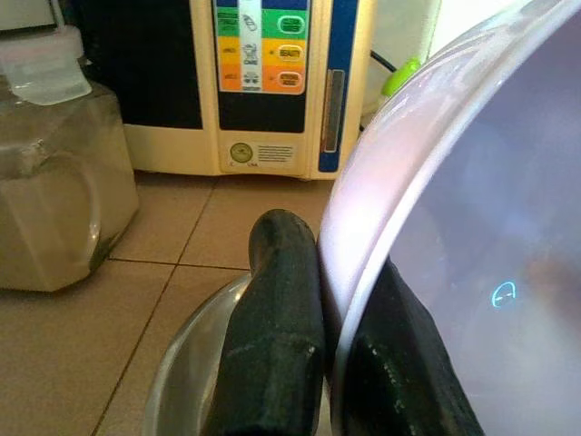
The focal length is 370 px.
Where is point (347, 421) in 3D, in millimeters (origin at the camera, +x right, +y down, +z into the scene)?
(9, 36, 65)

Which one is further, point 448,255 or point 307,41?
point 307,41

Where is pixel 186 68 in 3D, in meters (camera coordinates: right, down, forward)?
(-0.082, -0.116, 0.282)

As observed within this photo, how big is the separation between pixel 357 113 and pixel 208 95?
12.3 centimetres

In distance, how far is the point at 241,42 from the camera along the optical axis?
0.27m

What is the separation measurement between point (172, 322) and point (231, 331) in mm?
181

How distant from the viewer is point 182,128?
1.012 ft

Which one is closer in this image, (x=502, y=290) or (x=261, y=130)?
(x=502, y=290)

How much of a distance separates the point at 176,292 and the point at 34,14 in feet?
0.59

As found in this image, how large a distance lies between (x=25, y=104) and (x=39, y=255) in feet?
0.28

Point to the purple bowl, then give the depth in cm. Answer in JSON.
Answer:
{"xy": [471, 272], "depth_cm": 14.3}

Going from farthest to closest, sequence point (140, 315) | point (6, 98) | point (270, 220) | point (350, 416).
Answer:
point (140, 315) > point (6, 98) > point (270, 220) > point (350, 416)

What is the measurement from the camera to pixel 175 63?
0.28 metres

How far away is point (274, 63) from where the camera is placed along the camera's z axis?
0.28m

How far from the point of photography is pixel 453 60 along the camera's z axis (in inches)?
2.79

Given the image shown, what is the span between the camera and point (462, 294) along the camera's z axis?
0.469 feet

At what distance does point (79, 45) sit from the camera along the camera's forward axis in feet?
0.73

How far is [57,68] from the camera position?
19.6 centimetres
